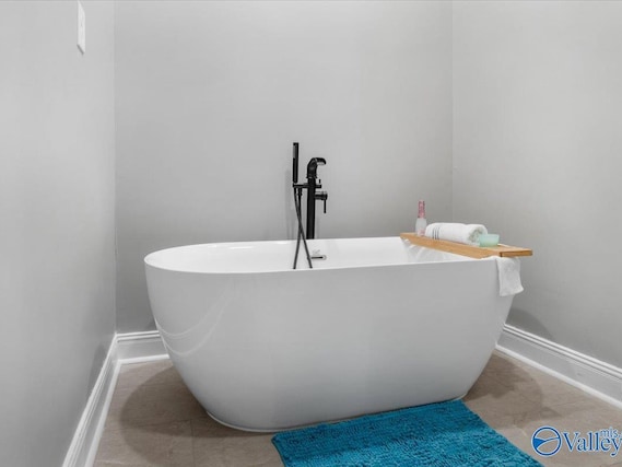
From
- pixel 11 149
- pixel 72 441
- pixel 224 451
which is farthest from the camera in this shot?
pixel 224 451

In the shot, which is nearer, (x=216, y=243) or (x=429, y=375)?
(x=429, y=375)

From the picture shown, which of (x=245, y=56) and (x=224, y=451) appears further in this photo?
(x=245, y=56)

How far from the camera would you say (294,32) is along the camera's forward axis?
231cm

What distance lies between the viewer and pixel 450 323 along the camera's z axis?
5.17 feet

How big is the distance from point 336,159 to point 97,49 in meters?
1.32

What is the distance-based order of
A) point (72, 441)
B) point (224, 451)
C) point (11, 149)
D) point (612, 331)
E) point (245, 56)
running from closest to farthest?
point (11, 149) < point (72, 441) < point (224, 451) < point (612, 331) < point (245, 56)

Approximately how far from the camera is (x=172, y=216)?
6.99 ft

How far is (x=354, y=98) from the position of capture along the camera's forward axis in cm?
246

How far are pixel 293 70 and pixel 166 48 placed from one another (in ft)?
2.23

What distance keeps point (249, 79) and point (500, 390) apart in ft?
6.42

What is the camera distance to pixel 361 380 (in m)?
1.51

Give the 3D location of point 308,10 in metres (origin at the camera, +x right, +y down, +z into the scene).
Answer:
(-0.01, -1.26, 2.34)

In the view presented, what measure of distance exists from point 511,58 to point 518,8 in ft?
0.80

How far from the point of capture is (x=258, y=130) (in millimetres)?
2268

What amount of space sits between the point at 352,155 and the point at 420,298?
1184 mm

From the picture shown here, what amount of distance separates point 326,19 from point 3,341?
229cm

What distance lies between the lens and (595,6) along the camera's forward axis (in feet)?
6.00

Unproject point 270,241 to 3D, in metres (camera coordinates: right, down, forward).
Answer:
(-0.21, 0.04, 2.16)

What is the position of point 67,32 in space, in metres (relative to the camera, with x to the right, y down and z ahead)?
(-0.70, -0.58, 1.17)

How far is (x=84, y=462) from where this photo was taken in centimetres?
121

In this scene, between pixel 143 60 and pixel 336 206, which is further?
pixel 336 206

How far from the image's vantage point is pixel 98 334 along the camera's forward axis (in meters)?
1.60
